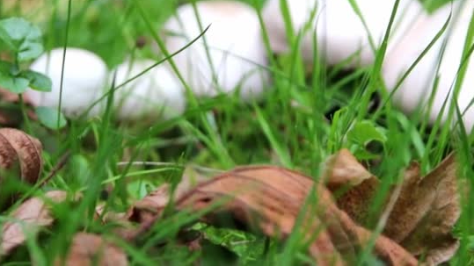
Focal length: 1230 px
Query: Could you figure out which of the small green plant @ <19, 75> and point <226, 205> is farther away?
Result: small green plant @ <19, 75>
Query: Compare the depth of the green leaf @ <20, 37> and the white mushroom @ <339, 14>; which is closer to the camera?
Result: green leaf
Query: How far does the camera sit from point <3, 118> in cm? Number only.
Result: 52.6
Query: how far is the green leaf @ <20, 37> from the small green plant @ <19, 75> in real life
(Unit: cm) Number only.
Result: 1.4
Query: At what distance from the camera does point <427, 224> appear in cm? Number only.
Result: 39.2
Query: What's the distance between point <3, 118> and the white mushroom @ <339, 14> in cm? Number only.
Result: 15.7
Query: At what distance from the camera does point <453, 184> appear in cm? Number only.
Result: 39.4
